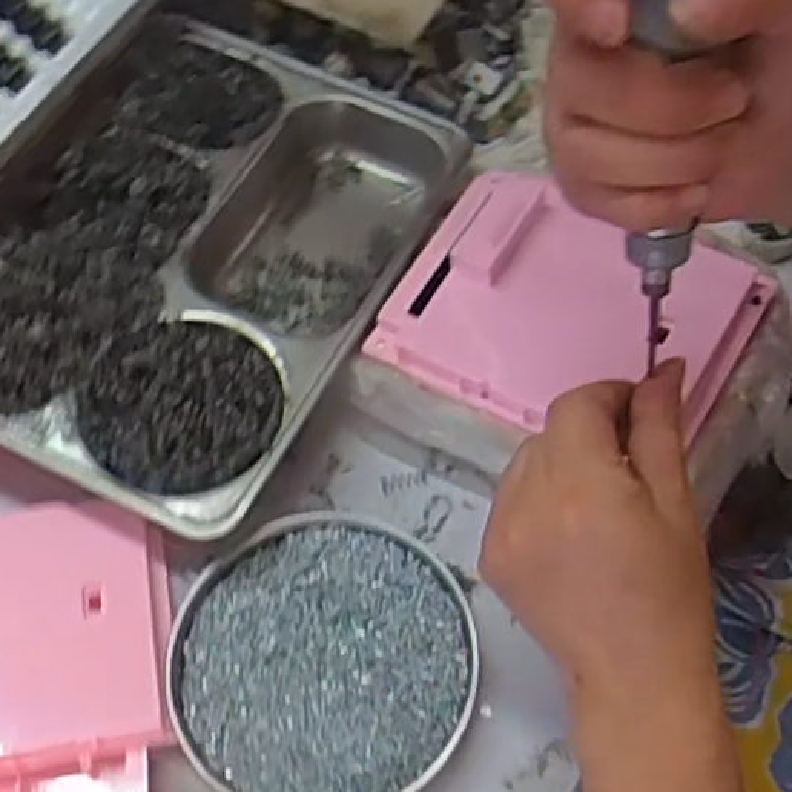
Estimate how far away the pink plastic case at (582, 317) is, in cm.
48.7
